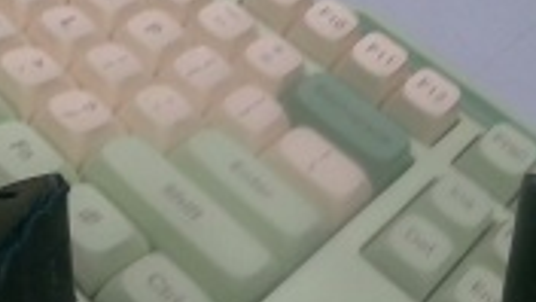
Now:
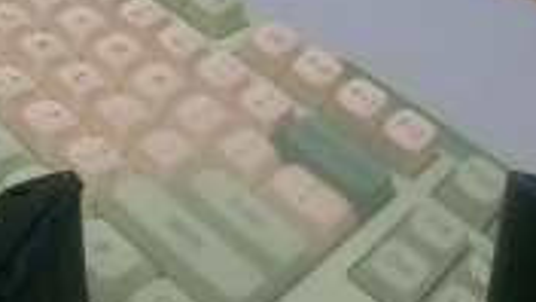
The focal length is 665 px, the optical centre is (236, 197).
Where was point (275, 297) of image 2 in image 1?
[282, 276]
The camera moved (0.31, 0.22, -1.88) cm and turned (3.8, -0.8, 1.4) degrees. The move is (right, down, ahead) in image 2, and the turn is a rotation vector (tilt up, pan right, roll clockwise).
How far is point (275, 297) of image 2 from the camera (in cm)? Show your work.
Same point in image 1: (282, 276)
Lens distortion: small
Corrected for the turn = (282, 276) rotated by (-3.8, 0.8, -1.4) degrees = (294, 320)
Parallax in y = 320 − 297 = 23 px
Pixels from centre = 320 − 197 = 123 px
Depth = (focal length × move down − pixels from centre × move ahead) / parallax = (665 × 0.22 − 123 × (-1.88)) / 23 = (146.3 − (-231.24)) / 23 = 377.54 / 23 = 16.4 cm
